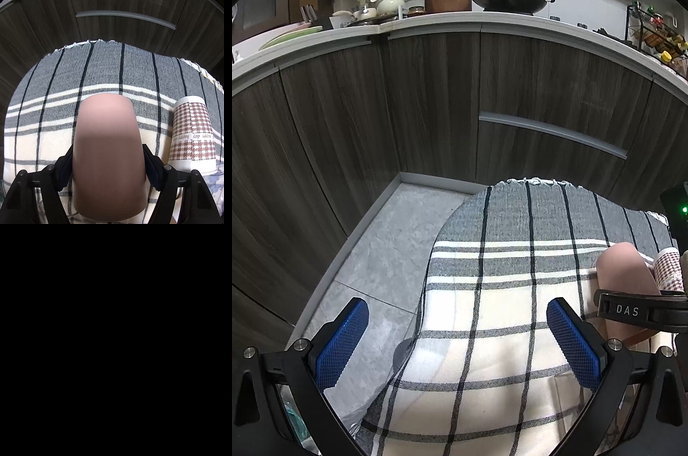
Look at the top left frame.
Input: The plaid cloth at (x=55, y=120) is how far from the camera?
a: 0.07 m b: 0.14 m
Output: b
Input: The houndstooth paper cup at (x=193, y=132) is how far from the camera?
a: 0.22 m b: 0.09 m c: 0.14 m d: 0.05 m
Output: b
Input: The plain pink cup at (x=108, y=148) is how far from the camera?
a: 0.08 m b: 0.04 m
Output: a
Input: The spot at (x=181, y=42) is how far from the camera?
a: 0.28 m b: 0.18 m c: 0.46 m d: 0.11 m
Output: c
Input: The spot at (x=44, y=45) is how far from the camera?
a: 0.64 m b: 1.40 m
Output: a
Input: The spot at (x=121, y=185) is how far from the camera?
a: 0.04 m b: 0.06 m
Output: b
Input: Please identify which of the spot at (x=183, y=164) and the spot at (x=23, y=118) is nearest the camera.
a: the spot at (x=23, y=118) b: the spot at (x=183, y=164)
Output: b
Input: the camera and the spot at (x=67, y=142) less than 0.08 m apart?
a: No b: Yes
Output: a
